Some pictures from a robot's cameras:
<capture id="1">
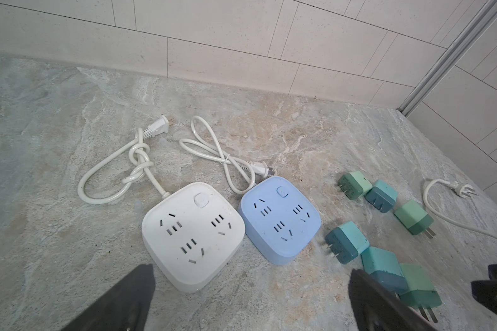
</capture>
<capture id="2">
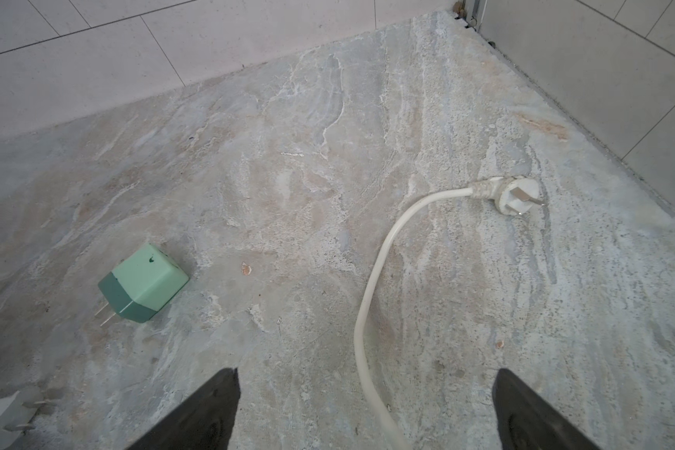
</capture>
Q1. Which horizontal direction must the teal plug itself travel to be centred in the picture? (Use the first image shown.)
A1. Left

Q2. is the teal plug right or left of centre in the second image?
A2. Left

